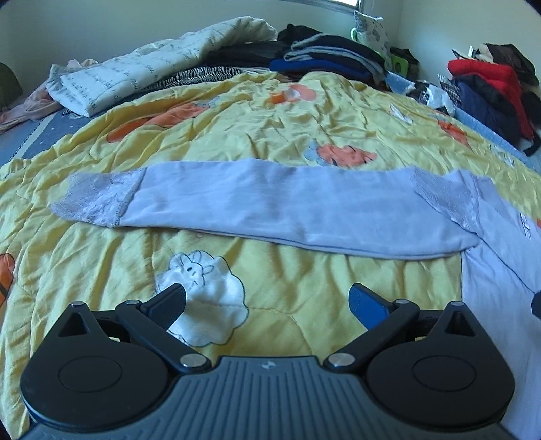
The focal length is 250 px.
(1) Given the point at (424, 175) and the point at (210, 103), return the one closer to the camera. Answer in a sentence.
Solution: Pretty sure it's the point at (424, 175).
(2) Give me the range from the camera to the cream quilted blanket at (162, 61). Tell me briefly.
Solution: Approximately 58.9 cm.
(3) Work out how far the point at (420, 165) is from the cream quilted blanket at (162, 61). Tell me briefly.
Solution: approx 72.3 cm
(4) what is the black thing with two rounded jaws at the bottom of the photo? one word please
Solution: gripper
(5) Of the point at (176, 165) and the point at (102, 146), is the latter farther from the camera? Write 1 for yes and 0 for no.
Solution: 1
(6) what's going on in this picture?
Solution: a black robot gripper is over a bed with a yellow floral cover, where a pale lavender garment is spread out and piles of clothes sit toward the back.
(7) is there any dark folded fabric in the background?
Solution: yes, there's a stack of dark folded fabric at the back.
